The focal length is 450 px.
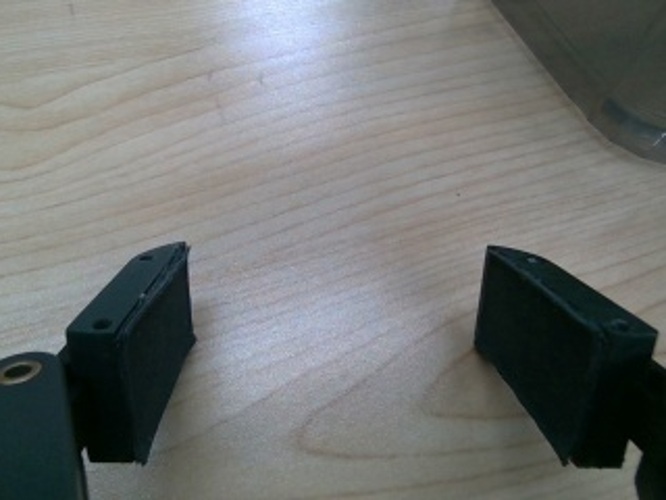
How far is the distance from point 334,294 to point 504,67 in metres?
0.11

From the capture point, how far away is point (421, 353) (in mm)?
107

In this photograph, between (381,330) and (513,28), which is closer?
(381,330)

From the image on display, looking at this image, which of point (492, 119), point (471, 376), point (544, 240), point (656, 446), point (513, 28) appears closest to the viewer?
point (656, 446)

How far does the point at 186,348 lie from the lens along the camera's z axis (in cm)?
9.9

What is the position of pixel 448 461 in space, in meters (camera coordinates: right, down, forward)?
(0.024, 0.044, 0.096)

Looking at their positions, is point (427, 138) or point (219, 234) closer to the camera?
point (219, 234)

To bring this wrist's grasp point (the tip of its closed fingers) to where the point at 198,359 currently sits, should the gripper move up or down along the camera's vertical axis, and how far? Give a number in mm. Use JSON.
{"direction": "down", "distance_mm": 18}

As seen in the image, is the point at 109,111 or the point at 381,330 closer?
the point at 381,330

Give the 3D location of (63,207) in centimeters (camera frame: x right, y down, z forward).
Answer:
(-7.4, -1.2, 11.8)

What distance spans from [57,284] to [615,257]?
0.472ft

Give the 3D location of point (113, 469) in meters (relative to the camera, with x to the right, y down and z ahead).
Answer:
(-0.044, 0.044, 0.087)

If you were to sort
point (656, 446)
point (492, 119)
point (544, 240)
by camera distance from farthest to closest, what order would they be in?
1. point (492, 119)
2. point (544, 240)
3. point (656, 446)

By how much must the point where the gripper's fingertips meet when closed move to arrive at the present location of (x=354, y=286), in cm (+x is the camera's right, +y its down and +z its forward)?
(0.5, 0.2, 0.0)

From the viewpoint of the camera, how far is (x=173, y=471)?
0.292 ft

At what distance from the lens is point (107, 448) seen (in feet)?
0.21

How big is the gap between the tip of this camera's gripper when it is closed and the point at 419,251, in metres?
0.03

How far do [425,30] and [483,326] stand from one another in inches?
4.60

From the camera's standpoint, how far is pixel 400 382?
4.06 inches

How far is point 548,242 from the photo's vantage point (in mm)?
126

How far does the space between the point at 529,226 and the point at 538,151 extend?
0.03 m

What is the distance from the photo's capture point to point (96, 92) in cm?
14.0

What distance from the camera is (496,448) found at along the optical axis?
0.10 m

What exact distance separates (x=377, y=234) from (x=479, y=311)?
3.4 cm

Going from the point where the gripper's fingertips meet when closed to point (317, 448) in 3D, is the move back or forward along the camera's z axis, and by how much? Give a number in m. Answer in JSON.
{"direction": "back", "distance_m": 0.019}

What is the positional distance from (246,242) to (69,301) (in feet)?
0.15

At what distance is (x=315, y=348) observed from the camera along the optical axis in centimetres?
10.5
